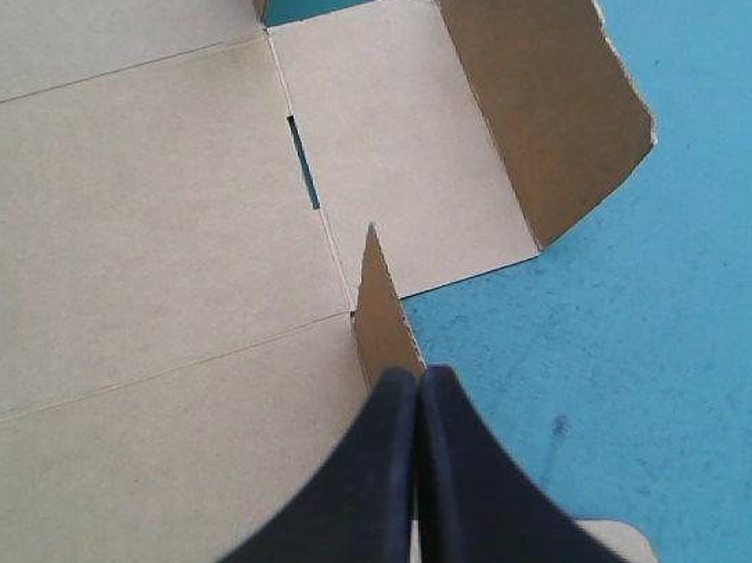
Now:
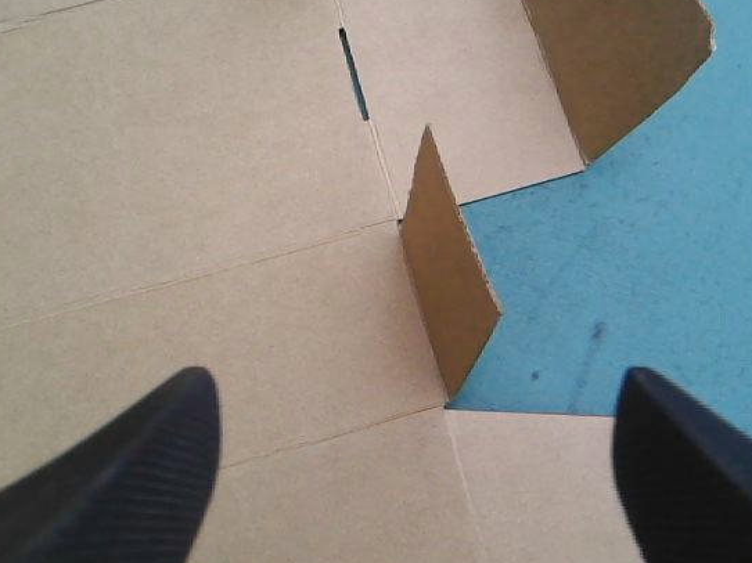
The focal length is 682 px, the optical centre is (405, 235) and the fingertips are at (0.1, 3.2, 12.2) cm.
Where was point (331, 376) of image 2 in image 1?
[280, 487]
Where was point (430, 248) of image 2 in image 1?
[378, 345]
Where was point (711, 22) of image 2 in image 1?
[651, 116]
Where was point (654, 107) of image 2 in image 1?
[602, 195]
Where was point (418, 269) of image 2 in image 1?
[370, 365]
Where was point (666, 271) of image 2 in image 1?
[626, 360]
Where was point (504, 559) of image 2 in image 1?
out of view
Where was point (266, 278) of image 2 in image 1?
[213, 379]
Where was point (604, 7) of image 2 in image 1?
[548, 96]
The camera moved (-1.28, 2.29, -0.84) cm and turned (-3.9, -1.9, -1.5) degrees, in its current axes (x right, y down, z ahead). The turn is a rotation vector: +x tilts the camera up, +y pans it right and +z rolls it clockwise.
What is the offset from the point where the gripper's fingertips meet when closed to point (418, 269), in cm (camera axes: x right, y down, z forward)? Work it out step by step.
Same point in image 1: (370, 365)
Lens distortion: small
Without the rotation = (370, 365) rotated by (3.9, 1.9, 1.5) degrees = (390, 317)
Disparity in y = 317 - 269 = 48 px
Pixels from centre = 317 - 235 = 82 px
Depth = (focal length × move down - pixels from centre × move ahead) / disparity = (682 × 2.29 - 82 × (-0.84)) / 48 = (1561.78 - (-68.88)) / 48 = 1630.66 / 48 = 34.0 cm
Right of the camera = (x - centre x) × depth / focal length = (418 - 405) × 34.0 / 682 = 0.6 cm
Down from the camera = (y - centre y) × depth / focal length = (269 - 235) × 34.0 / 682 = 1.7 cm
Offset = (right, down, depth) - fingertips = (0.6, 1.7, 34.0) - (0.1, 3.2, 12.2) = (0.5, -1.5, 21.8) cm
If I closed now, would that point be between the fingertips? no
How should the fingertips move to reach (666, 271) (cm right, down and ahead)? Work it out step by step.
Same point in image 1: (626, 360)
Lens distortion: small
Without the rotation = (626, 360) rotated by (3.9, 1.9, 1.5) degrees = (646, 320)
Disparity in y = 320 - 271 = 49 px
Pixels from centre = 320 - 235 = 85 px
Depth = (focal length × move down - pixels from centre × move ahead) / disparity = (682 × 2.29 - 85 × (-0.84)) / 49 = (1561.78 - (-71.4)) / 49 = 1633.18 / 49 = 33.3 cm
Right of the camera ≈ 12.6 cm
Down from the camera ≈ 1.7 cm
Offset = (right, down, depth) - fingertips = (12.6, 1.7, 33.3) - (0.1, 3.2, 12.2) = (12.5, -1.5, 21.1) cm
If I closed now, would that point be between the fingertips? no
